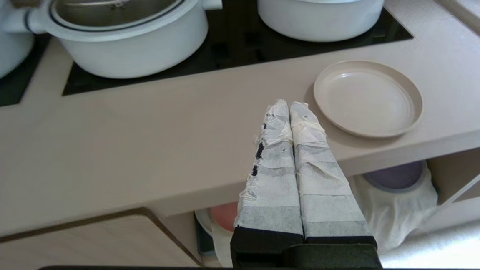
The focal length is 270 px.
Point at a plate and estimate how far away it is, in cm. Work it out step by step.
Position in the image: (368, 98)
Endpoints: (315, 99), (421, 99)
Span in pixels = 421 - 315 = 106 px
Actual span ≈ 20.4 cm
Depth = focal length × actual span / span in pixels = 270 × 20.4 / 106 = 52.0 cm
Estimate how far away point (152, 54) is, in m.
0.54
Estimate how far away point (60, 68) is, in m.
0.60
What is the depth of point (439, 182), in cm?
88.4
